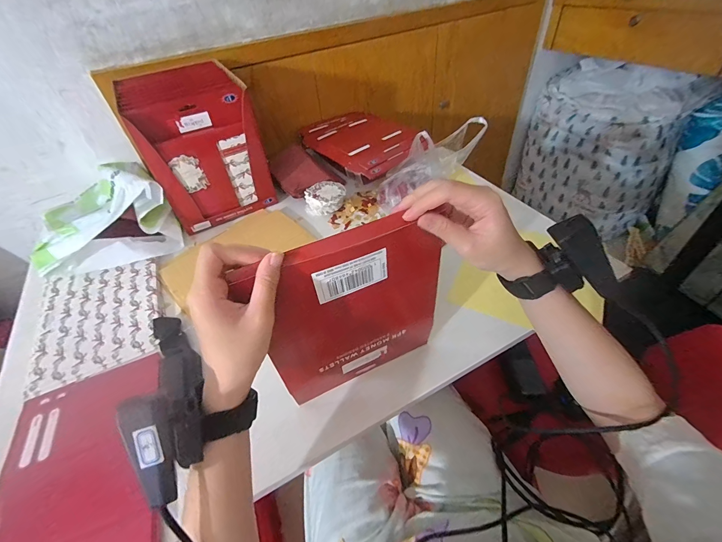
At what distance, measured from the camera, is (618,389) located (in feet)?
1.010

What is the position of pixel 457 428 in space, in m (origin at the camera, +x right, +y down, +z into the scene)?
(0.146, 0.239, 0.489)

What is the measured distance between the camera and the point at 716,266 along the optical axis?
3.029ft

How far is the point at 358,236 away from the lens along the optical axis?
0.276 m

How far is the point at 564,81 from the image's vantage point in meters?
1.229

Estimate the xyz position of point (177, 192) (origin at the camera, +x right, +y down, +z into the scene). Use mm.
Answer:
(-345, -148, 603)

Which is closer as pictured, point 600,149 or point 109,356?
point 109,356

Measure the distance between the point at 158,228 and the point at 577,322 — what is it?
66.4 cm

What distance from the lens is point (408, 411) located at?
505 millimetres

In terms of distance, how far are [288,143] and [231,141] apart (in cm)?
31.4

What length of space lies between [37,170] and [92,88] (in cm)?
21.6

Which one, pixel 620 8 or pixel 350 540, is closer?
pixel 350 540

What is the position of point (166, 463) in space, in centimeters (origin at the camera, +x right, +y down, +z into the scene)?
(-12.8, 12.6, 21.0)

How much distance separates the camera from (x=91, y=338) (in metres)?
0.499

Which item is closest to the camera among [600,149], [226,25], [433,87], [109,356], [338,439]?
[338,439]

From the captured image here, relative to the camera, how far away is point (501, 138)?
4.561ft

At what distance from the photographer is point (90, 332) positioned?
506mm

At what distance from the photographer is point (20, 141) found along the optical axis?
64.8 centimetres

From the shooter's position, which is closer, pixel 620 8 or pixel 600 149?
pixel 620 8

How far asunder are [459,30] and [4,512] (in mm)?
1397

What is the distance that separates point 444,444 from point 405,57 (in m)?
0.982

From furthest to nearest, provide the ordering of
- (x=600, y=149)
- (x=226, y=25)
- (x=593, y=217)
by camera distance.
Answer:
(x=593, y=217)
(x=600, y=149)
(x=226, y=25)

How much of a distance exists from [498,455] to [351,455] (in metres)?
0.217
